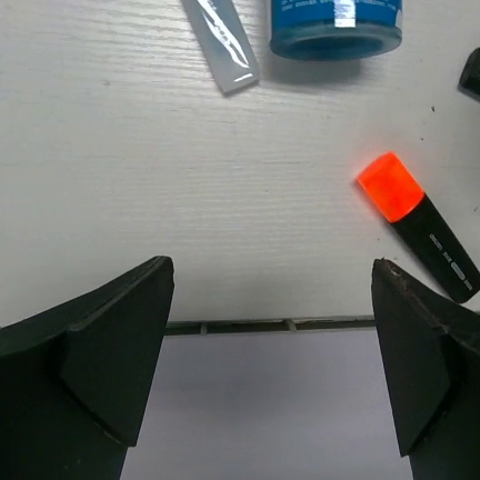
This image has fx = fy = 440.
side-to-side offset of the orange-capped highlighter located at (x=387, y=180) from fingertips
6.2 centimetres to the right
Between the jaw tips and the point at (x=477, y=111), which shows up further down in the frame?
the jaw tips
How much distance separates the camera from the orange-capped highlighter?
around 24.7 centimetres
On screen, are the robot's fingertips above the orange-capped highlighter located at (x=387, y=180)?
no
